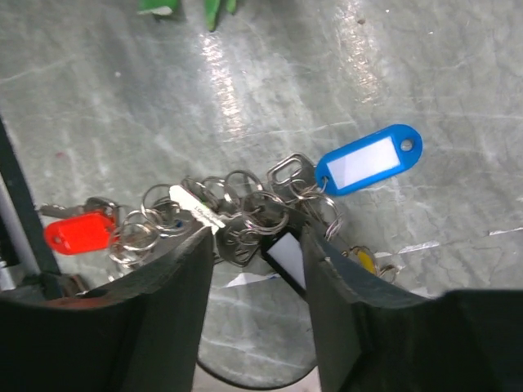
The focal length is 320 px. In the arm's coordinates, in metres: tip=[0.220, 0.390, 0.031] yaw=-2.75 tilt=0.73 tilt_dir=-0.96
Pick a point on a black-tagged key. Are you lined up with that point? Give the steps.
Black-tagged key: at (287, 256)
Spot straight below the gripper: (257, 232)
Error right in the image ≈ 0.013 m
Error up in the image ≈ -0.012 m
Image right, in the arm's axes = (cos(yaw), sin(yaw)) = (cos(-2.75), sin(-2.75)) = (-0.924, -0.382)
Image up, in the arm's axes = (-sin(yaw), cos(yaw)) = (0.382, -0.924)
Move = error right × image right + error up × image up = 0.013 × (-0.924, -0.382) + (-0.012) × (0.382, -0.924) = (-0.017, 0.006) m
Target = tip + move = (0.220, 0.390) + (-0.017, 0.006) = (0.203, 0.396) m
Distance to move = √((-0.017)² + 0.006²) = 0.018 m
Lined up (within 0.02 m)? 0.018 < 0.02, so yes
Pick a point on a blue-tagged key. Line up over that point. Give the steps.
Blue-tagged key: at (367, 158)
Spot straight below the gripper: (257, 232)
Error right in the image ≈ 0.049 m
Error up in the image ≈ 0.035 m
Image right, in the arm's axes = (cos(yaw), sin(yaw)) = (cos(-2.75), sin(-2.75)) = (-0.924, -0.382)
Image up, in the arm's axes = (-sin(yaw), cos(yaw)) = (0.382, -0.924)
Move = error right × image right + error up × image up = 0.049 × (-0.924, -0.382) + 0.035 × (0.382, -0.924) = (-0.032, -0.051) m
Target = tip + move = (0.220, 0.390) + (-0.032, -0.051) = (0.188, 0.339) m
Distance to move = √((-0.032)² + (-0.051)²) = 0.060 m
Lined up to begin with (within 0.02 m)? 0.060 ≥ 0.02, so no
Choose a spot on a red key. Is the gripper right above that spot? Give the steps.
Red key: at (78, 233)
Spot straight below the gripper: (257, 232)
Error right in the image ≈ -0.107 m
Error up in the image ≈ -0.009 m
Image right, in the arm's axes = (cos(yaw), sin(yaw)) = (cos(-2.75), sin(-2.75)) = (-0.924, -0.382)
Image up, in the arm's axes = (-sin(yaw), cos(yaw)) = (0.382, -0.924)
Move = error right × image right + error up × image up = -0.107 × (-0.924, -0.382) + (-0.009) × (0.382, -0.924) = (0.095, 0.049) m
Target = tip + move = (0.220, 0.390) + (0.095, 0.049) = (0.315, 0.439) m
Distance to move = √(0.095² + 0.049²) = 0.107 m
Lined up (within 0.02 m)? 0.107 ≥ 0.02, so no
